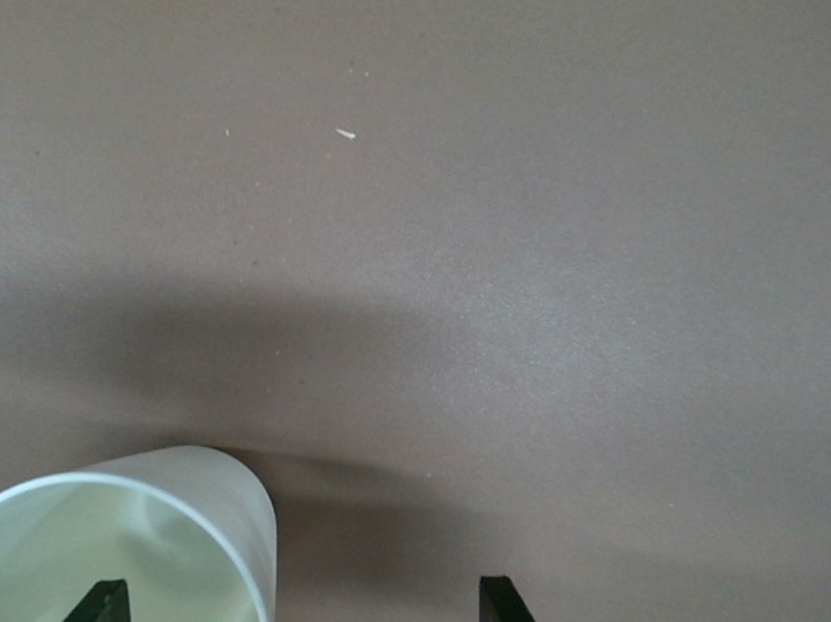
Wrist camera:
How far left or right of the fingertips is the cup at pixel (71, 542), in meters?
left 0.075
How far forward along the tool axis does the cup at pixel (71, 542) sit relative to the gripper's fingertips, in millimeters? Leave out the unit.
25
